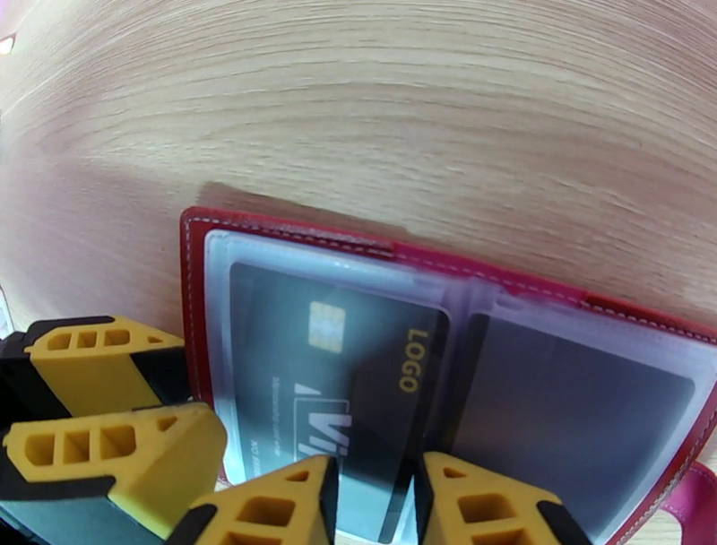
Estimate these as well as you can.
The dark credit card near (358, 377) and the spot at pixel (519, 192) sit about 2.2 inches from each other.
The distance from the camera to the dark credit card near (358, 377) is 3.4 inches.
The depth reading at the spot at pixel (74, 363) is 3.4 inches.
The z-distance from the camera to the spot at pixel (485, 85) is 2.6 inches.
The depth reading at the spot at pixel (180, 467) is 2.8 inches.
